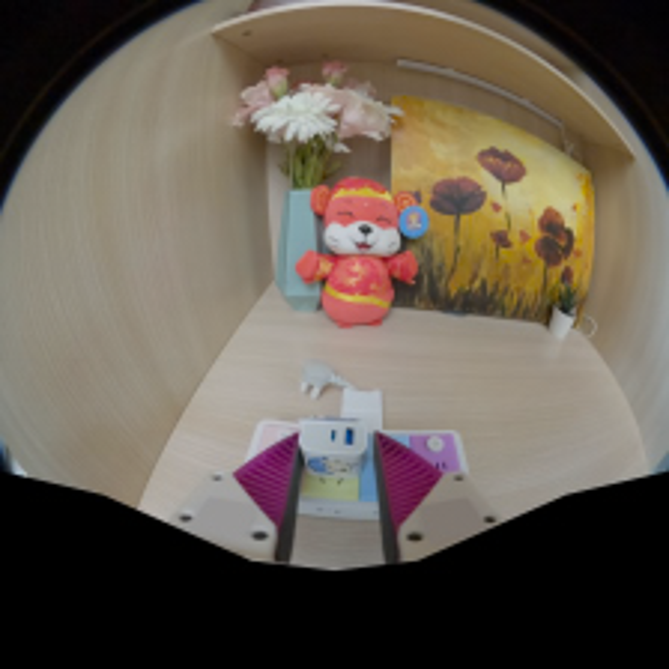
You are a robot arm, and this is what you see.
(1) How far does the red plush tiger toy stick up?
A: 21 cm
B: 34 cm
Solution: A
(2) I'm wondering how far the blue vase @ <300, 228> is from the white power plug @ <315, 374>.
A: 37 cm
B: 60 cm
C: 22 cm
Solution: C
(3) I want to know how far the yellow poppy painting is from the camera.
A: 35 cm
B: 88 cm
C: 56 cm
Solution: A
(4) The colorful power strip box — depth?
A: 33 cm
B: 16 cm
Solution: B
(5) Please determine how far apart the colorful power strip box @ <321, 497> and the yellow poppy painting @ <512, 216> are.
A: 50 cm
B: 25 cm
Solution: A
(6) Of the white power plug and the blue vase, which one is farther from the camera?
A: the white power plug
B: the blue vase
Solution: B
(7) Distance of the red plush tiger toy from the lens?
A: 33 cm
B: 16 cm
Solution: A
